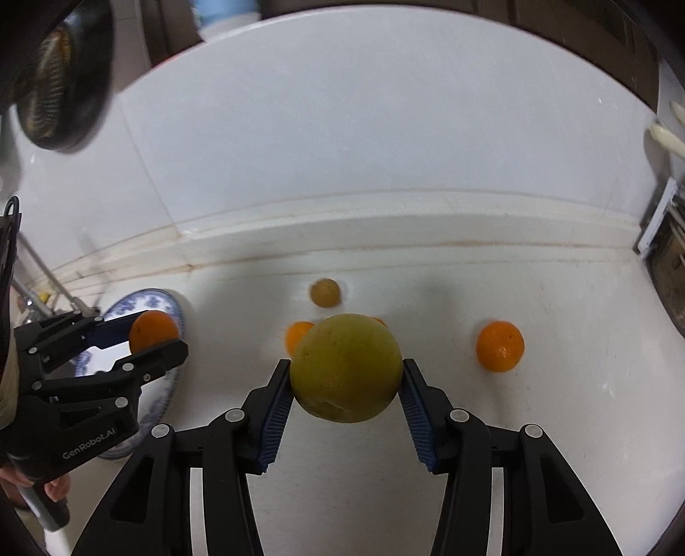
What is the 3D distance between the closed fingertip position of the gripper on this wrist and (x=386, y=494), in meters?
0.099

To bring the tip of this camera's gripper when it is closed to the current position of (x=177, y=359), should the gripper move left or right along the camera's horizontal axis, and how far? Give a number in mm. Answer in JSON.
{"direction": "left", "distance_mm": 107}

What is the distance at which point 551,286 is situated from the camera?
0.224 meters

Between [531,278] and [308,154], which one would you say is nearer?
[308,154]

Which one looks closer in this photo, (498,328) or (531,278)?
(498,328)

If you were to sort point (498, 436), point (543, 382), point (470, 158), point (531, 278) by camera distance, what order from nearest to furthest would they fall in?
1. point (498, 436)
2. point (543, 382)
3. point (470, 158)
4. point (531, 278)

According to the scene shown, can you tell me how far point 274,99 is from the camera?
0.549ft

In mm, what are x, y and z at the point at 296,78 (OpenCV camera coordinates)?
(-40, -171, 154)

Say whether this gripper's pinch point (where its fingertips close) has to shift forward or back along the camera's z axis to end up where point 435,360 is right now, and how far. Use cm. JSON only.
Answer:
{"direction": "forward", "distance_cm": 6.6}

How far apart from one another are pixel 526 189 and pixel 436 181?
110 millimetres

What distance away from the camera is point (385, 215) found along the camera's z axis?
0.816 ft

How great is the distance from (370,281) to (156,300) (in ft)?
0.818

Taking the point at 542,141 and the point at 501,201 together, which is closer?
the point at 542,141

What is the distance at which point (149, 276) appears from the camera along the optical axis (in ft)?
0.997

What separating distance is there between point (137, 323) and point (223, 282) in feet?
0.477

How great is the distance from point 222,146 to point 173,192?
0.086 metres

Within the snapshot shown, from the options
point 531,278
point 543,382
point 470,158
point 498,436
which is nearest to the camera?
point 498,436

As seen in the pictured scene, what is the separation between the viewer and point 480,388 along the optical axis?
0.570 ft

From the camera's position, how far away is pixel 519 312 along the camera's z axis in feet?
0.692

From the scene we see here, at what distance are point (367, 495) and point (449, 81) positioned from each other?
12.40 inches

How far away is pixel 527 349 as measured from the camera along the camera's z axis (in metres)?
0.187

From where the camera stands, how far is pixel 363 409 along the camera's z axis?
0.092 m

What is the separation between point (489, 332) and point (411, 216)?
0.447 feet

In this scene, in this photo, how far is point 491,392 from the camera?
17.0 centimetres

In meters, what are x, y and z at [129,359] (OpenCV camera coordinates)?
(-0.118, 0.035, 0.103)

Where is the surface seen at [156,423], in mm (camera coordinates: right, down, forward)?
(-161, 109, 160)

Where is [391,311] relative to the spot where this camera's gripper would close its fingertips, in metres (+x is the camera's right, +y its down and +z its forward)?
(0.039, -0.021, 0.100)
